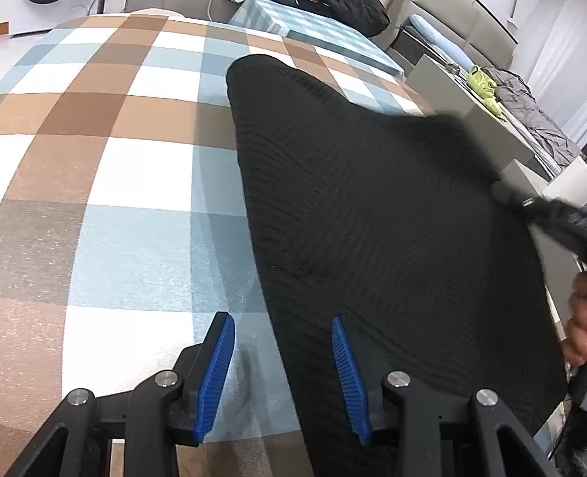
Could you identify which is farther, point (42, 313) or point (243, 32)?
point (243, 32)

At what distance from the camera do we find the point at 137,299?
14.6 centimetres

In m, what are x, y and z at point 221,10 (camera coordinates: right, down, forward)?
(-0.403, -1.323, 1.358)

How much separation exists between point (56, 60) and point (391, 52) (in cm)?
288.3

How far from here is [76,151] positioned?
0.591ft

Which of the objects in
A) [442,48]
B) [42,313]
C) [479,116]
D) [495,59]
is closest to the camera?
[42,313]

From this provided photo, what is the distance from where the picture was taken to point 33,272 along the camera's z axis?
124 millimetres

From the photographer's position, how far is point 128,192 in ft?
0.595

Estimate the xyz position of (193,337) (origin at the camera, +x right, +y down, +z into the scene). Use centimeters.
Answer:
(-5.2, 5.2, 14.8)

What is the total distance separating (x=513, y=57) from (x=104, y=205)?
15.520ft

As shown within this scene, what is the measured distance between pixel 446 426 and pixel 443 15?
3.615 metres

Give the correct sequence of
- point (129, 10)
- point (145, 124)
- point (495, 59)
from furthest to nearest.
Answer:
point (495, 59) > point (129, 10) > point (145, 124)

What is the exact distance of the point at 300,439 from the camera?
13.5 cm

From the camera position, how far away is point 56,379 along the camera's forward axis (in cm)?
10.1

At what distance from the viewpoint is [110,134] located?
20.3 cm

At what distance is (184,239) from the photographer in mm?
180

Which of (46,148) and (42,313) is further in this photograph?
(46,148)

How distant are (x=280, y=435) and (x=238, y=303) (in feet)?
0.258

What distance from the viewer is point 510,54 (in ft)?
8.834

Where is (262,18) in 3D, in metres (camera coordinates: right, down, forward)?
(-0.130, -0.986, 1.092)

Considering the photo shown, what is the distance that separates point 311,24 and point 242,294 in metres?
1.452

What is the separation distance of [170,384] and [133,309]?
0.088 metres
